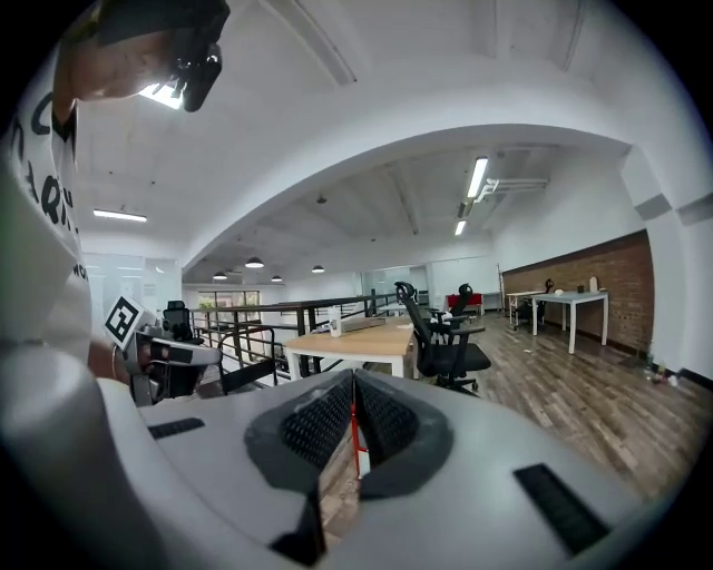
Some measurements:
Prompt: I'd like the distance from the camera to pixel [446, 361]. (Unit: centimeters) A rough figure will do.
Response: Roughly 118 cm from the viewpoint.

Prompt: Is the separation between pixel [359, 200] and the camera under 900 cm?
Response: yep

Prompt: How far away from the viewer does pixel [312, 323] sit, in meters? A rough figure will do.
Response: Close to 1.59 m.

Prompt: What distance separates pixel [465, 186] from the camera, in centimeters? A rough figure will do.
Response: 323 cm from the camera.

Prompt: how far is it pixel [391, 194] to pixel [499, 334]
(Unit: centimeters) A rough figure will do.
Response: The distance is about 400 cm.

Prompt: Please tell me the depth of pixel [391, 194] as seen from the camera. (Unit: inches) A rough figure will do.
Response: 149 in, roughly.

